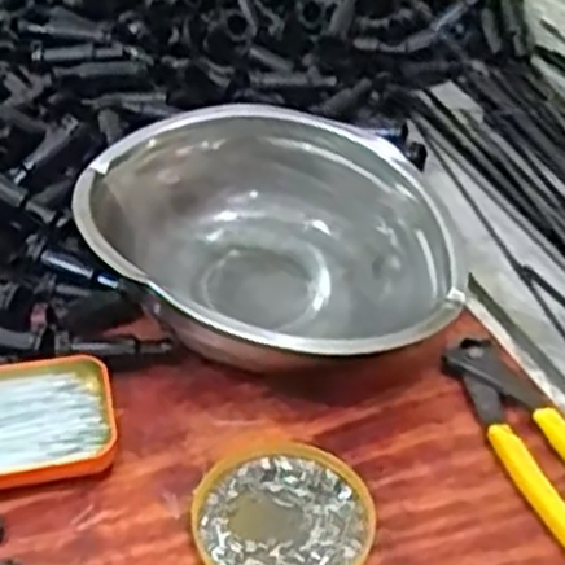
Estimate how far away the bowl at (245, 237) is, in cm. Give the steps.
Opposite edges: (78, 232), (457, 232)
Physical size ≈ 21.7 cm
Apparent size = 457 - 78 = 379 px
Focal length ≈ 1030 px
Distance from the camera = focal length · physical size / apparent size = 1030 · 21.7 / 379 = 59.0 cm
